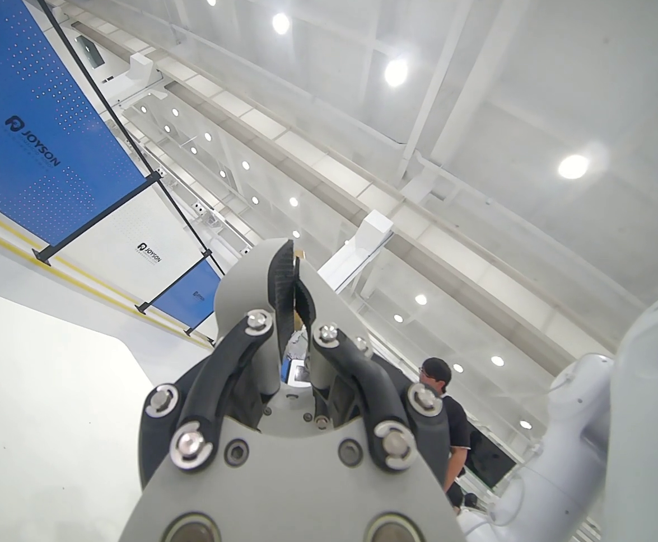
Q: I want to know how far pixel [72, 290] is from the camera.
A: I'd estimate 1.86 meters.
Q: I want to know how far pixel [168, 264] is from the camera.
A: I'd estimate 2.98 meters.
Q: I want to know how far pixel [67, 449] is from the camera.
A: I'd estimate 0.27 meters.
Q: I want to know how far pixel [15, 231] is from the camera.
A: I'd estimate 1.54 meters.
Q: I want to know how far pixel [87, 135] is from the camera.
A: I'd estimate 1.56 meters.
Q: I want to know how far pixel [51, 156] is from the camera.
A: I'd estimate 1.46 meters.
Q: How far is pixel [51, 156] located from pixel [28, 174]?
A: It's about 0.18 meters.
